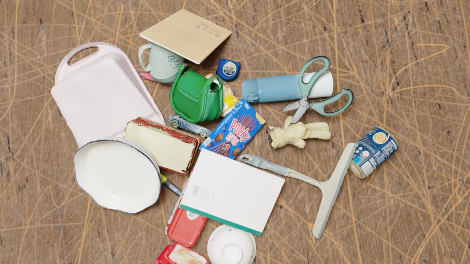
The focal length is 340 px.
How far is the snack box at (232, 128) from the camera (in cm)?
80.8
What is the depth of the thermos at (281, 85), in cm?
82.3
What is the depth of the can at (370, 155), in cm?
79.7
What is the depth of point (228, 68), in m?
0.84
